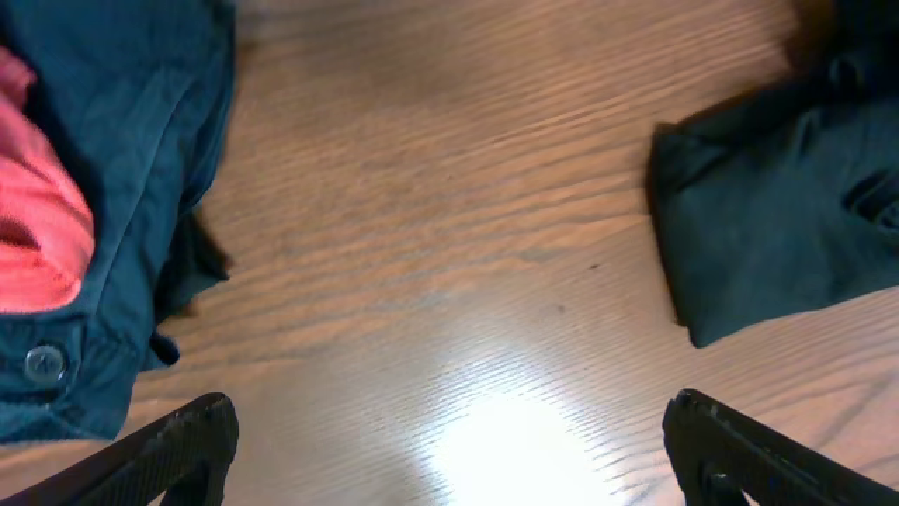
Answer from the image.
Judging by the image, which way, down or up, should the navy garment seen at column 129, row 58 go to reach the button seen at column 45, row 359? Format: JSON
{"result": "down"}
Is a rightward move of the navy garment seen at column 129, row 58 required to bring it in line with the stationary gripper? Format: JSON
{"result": true}
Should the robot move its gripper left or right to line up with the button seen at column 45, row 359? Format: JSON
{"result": "left"}
